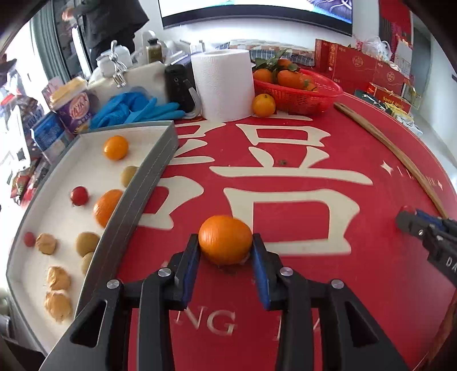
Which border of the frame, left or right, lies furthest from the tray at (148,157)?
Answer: right
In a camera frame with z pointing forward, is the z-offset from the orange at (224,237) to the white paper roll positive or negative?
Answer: positive
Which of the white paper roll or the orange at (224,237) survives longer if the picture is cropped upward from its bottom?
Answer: the white paper roll
